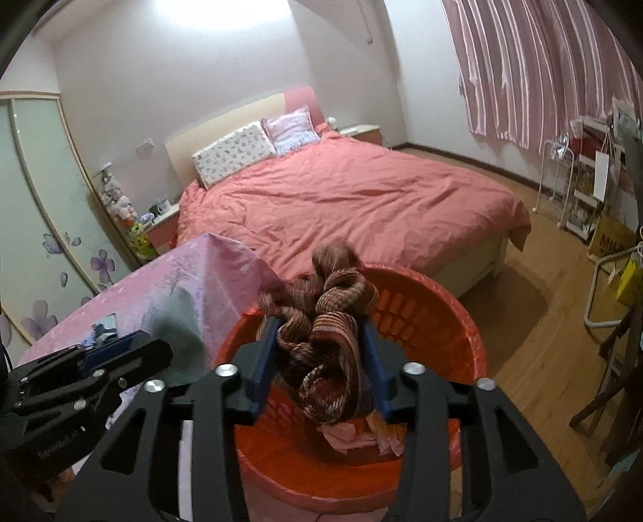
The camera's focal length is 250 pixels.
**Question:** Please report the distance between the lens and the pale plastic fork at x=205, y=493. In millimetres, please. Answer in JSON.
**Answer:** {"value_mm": null}

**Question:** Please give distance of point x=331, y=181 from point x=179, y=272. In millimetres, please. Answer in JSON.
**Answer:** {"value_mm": 986}

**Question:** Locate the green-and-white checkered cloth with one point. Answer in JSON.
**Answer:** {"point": null}

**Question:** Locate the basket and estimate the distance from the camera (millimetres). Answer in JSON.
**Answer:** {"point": [442, 313], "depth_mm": 240}

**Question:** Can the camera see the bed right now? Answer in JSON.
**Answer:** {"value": true}

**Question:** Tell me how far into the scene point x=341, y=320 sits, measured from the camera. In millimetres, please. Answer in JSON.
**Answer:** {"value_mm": 104}

